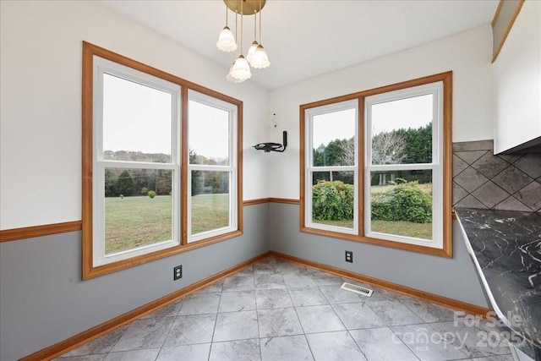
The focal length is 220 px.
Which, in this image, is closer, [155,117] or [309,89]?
[155,117]

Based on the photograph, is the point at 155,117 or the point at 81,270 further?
the point at 155,117

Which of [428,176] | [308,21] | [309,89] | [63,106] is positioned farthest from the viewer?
[309,89]

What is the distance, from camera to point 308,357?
152cm

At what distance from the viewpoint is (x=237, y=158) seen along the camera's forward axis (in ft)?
9.75

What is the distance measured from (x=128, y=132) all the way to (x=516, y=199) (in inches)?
135

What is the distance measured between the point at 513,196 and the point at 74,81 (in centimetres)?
364

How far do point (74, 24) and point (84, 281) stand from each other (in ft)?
6.27

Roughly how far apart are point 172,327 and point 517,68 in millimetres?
3051

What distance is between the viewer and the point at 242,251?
3020 mm

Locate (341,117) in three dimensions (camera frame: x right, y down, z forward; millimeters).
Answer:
(929, -835, 2902)

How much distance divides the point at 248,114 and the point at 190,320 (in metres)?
2.48

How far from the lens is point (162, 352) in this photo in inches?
60.9

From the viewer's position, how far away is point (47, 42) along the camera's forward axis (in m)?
1.51

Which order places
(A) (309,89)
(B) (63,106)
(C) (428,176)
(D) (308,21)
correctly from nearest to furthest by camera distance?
(B) (63,106), (D) (308,21), (C) (428,176), (A) (309,89)

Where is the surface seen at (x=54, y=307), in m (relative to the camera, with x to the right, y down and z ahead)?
(-1.50, 0.88, 1.53)

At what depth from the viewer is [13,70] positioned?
1.39m

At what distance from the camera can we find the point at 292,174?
3246 millimetres

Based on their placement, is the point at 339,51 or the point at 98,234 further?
the point at 339,51

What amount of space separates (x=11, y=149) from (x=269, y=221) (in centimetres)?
277

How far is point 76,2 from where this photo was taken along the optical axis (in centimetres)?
164

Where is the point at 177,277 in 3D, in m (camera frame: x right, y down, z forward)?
(-0.96, 0.99, 2.26)

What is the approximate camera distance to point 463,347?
1.59 metres
